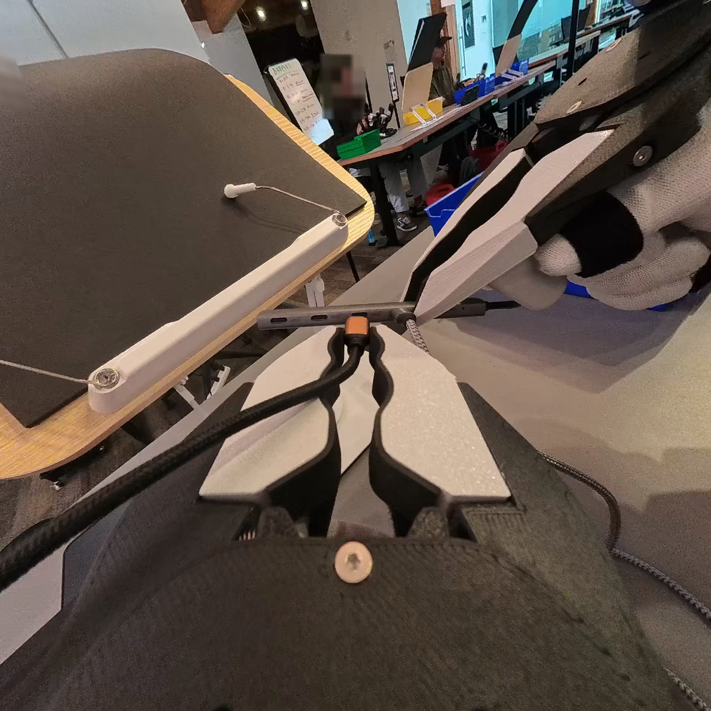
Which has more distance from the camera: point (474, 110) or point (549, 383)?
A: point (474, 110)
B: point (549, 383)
A
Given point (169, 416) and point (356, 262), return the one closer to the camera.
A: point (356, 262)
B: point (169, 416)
B
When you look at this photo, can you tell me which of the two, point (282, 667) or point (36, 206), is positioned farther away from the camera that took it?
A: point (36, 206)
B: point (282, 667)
A
